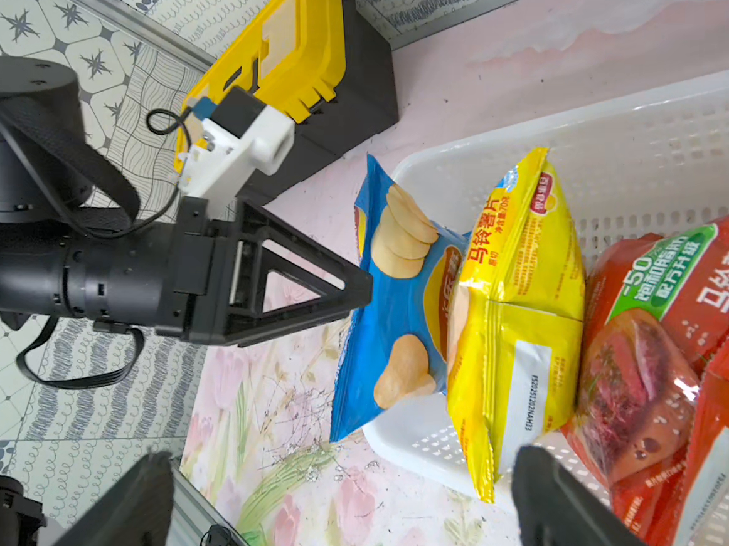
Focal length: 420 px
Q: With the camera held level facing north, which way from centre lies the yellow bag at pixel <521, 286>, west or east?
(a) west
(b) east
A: b
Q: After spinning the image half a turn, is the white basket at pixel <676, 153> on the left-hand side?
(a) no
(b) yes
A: b
